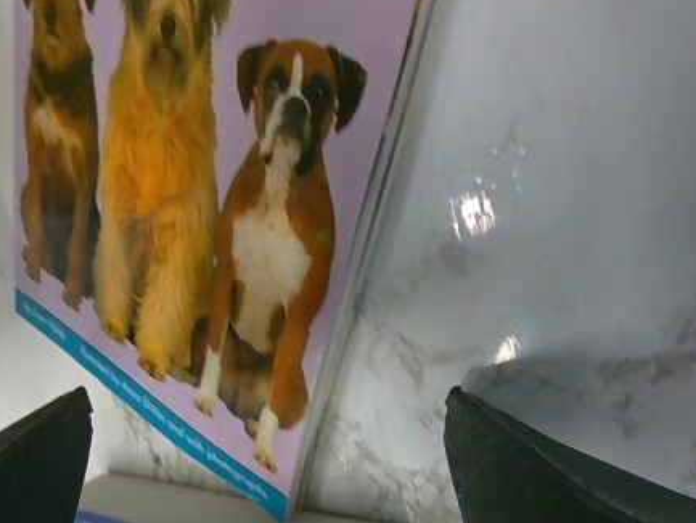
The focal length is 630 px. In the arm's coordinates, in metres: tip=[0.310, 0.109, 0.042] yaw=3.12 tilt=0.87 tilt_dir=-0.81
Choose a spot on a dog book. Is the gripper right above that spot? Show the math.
Dog book: pixel (196, 142)
Spot straight below the gripper: (310, 385)
Gap right in the picture: about -0.039 m
Gap up in the picture: about 0.060 m
Picture right, in the arm's axes = (cos(yaw), sin(yaw)) = (cos(3.12), sin(3.12)) = (-1.000, 0.022)
Picture up, in the arm's axes = (-sin(yaw), cos(yaw)) = (-0.022, -1.000)
Move = gap right * picture right + gap up * picture up = -0.039 * (-1.000, 0.022) + 0.060 * (-0.022, -1.000) = (0.038, -0.061) m
Target = tip + move = (0.310, 0.109) + (0.038, -0.061) = (0.348, 0.048) m
Length of the move = sqrt(0.038^2 + (-0.061)^2) = 0.072 m
Lined up (within 0.02 m)? 0.072 >= 0.02, so no
